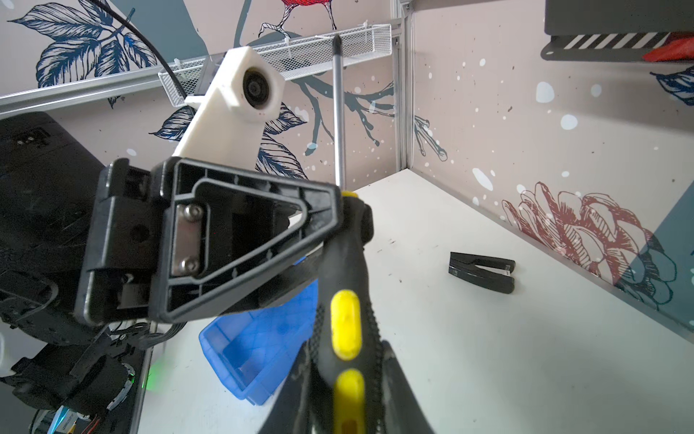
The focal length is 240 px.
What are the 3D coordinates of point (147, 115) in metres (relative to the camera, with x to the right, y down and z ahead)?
(-0.408, -0.189, 0.498)

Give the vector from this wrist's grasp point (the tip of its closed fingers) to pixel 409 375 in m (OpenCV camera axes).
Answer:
(0.089, 0.161, 0.244)

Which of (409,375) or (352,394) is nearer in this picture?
(352,394)

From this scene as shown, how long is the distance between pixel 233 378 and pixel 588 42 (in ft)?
1.81

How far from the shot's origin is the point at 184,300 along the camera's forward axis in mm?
98

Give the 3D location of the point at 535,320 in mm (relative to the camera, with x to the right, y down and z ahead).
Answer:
(286, 152, 366)

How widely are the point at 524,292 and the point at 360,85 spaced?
0.57 metres

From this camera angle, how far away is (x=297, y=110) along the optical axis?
619 millimetres

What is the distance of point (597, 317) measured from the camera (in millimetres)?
356

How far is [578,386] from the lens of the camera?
0.984 feet

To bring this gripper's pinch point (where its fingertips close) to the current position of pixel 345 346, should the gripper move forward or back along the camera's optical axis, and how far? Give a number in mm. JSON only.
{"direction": "back", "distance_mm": 19}

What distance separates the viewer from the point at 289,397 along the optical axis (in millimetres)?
66

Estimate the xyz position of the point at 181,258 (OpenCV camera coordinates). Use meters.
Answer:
(-0.068, 0.017, 0.100)

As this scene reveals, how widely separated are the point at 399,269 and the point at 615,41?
389 mm

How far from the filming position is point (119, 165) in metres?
0.11

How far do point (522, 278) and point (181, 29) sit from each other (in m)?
0.76

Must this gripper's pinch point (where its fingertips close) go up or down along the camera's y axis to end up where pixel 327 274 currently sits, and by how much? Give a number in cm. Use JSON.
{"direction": "up", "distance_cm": 3.0}

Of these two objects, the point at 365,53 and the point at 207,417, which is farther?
the point at 365,53

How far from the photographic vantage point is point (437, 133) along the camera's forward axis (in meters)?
0.66

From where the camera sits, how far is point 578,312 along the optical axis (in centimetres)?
36.6

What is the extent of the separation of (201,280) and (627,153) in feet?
1.77

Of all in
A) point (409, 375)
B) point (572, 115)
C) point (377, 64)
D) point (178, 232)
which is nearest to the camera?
point (178, 232)

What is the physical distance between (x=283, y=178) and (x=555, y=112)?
0.52 metres

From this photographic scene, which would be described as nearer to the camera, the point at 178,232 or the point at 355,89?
the point at 178,232

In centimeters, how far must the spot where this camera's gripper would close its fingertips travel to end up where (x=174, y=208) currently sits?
9.1

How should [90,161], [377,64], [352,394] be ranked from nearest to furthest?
1. [352,394]
2. [90,161]
3. [377,64]

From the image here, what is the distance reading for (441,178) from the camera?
2.326ft
